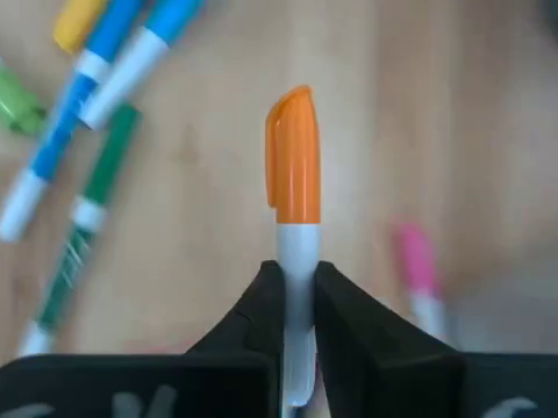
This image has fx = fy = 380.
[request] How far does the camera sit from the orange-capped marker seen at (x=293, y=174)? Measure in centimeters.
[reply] roughly 10.0 cm
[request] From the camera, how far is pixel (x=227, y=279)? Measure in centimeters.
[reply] roughly 18.2 cm
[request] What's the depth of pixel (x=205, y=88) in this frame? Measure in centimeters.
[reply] roughly 18.0 cm
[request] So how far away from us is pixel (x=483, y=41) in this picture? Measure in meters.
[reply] roughly 0.210 m
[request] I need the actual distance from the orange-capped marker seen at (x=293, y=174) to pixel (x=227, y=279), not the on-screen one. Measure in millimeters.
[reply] roughly 97 mm
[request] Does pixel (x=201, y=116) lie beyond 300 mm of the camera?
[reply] no
